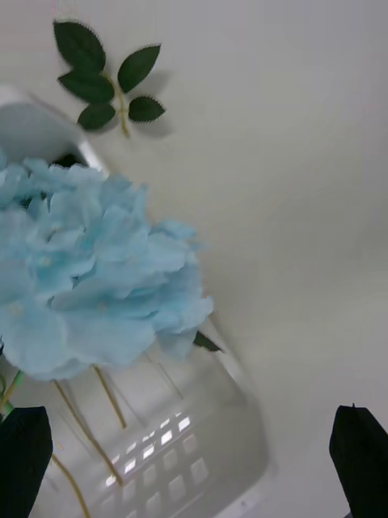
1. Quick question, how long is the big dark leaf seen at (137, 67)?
0.058 metres
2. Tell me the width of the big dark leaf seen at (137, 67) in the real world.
0.027 metres
